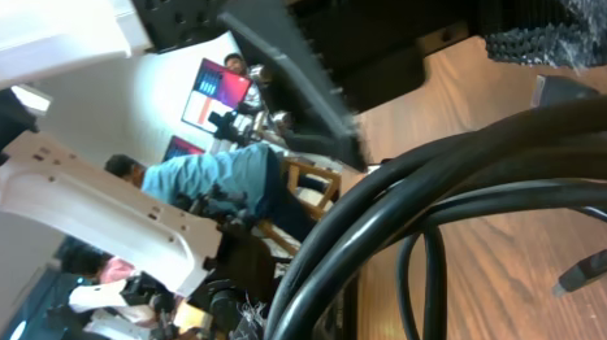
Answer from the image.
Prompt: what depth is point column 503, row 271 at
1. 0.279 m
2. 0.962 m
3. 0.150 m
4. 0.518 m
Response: 1.

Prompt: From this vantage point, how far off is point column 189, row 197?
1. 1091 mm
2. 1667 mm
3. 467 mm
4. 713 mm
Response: 2.

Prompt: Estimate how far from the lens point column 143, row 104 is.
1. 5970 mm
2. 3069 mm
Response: 2.

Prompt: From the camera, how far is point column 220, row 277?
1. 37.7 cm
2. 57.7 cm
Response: 1.

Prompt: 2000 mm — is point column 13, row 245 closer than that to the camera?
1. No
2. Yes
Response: 1.

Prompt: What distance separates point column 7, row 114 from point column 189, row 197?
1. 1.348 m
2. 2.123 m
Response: 1.

